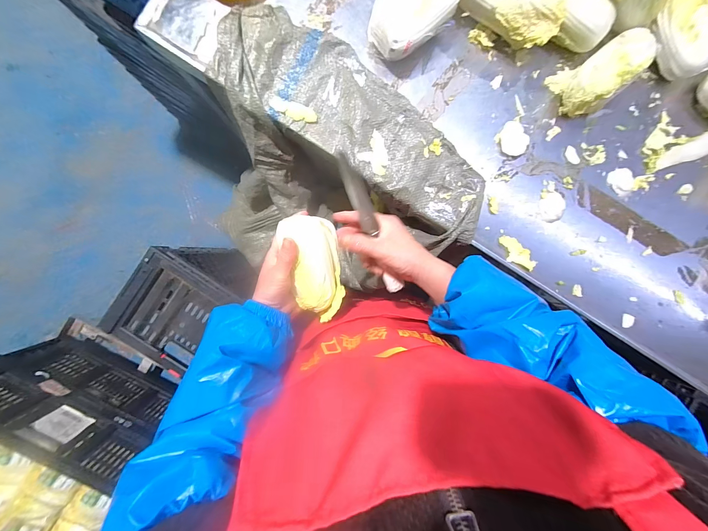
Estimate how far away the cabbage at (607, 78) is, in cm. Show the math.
Endpoints: (559, 104), (656, 44)
Physical size ≈ 17.8 cm
Size in pixels = √((656 − 559)² + (104 − 44)²) = 114 px
Focal length ≈ 300 px
Distance = focal length × physical size ÷ size in pixels = 300 × 17.8 ÷ 114 = 46.8 cm
